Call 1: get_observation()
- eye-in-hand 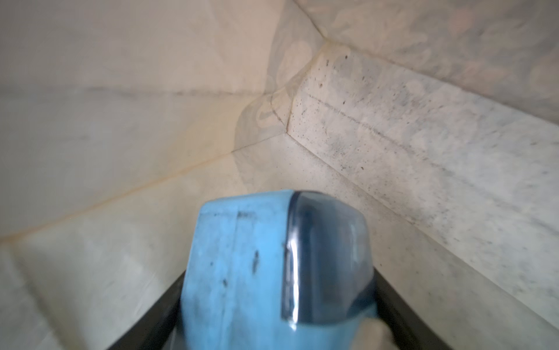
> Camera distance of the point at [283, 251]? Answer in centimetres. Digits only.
6.2
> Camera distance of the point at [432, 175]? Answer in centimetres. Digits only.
15.9
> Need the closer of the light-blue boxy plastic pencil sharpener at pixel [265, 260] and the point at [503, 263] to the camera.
light-blue boxy plastic pencil sharpener at pixel [265, 260]
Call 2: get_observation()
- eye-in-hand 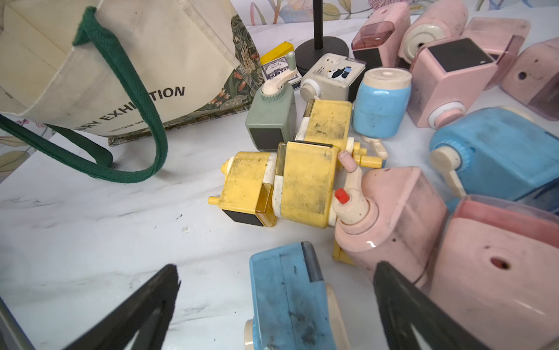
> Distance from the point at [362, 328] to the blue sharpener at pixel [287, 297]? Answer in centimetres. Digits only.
8.5
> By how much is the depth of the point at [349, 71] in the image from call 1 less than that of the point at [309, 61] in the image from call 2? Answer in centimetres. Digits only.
18.9
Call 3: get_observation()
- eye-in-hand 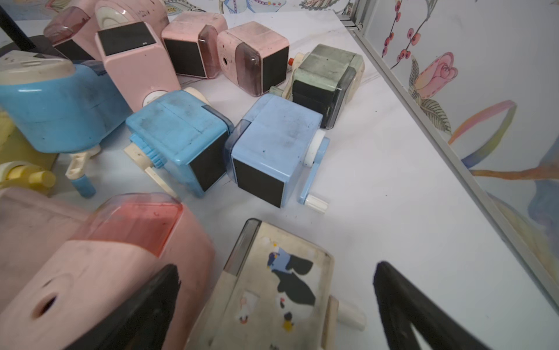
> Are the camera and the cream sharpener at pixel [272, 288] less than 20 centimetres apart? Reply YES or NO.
YES
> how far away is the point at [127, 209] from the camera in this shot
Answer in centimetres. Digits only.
11.3
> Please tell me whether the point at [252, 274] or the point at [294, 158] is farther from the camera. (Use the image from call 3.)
point at [294, 158]
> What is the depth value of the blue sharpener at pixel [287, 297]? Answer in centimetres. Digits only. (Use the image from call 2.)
15.0
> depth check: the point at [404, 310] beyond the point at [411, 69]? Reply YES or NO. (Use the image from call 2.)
NO
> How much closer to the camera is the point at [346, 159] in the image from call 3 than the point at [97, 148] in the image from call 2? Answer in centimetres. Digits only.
12.3
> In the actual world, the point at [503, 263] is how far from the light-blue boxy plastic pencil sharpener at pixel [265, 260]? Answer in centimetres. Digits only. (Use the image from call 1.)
18.8
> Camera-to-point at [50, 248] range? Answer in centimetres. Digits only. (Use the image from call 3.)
10.8
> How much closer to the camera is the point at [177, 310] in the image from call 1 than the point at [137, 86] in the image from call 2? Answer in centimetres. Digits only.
10.9
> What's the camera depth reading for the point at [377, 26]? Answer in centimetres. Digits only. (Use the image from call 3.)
42.6
